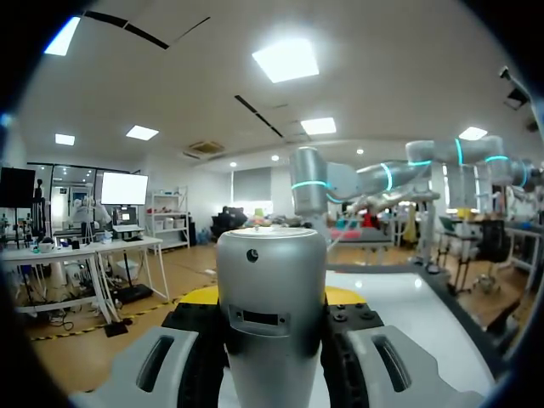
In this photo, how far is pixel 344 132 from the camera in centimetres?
332.0

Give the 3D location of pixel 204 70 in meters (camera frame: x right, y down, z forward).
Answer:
(-0.834, -1.632, 1.500)

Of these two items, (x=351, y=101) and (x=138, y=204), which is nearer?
(x=138, y=204)

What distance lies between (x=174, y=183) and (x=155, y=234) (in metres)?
1.553

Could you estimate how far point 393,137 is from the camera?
10.477ft

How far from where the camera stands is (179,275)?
2.487 metres

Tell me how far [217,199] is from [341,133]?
445.4cm

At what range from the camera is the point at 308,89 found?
203.2cm

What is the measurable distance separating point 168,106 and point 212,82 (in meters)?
0.908

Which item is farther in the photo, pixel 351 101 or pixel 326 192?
pixel 351 101

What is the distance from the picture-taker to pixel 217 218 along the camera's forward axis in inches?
222.29

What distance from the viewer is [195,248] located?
4.522 metres

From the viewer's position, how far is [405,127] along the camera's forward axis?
8.626 feet

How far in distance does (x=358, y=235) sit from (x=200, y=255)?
3473 millimetres

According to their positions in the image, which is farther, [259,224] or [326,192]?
[259,224]

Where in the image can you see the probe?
(272, 256)

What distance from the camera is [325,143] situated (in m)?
3.807

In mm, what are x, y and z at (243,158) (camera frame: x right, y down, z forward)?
(-901, -1430, 4792)
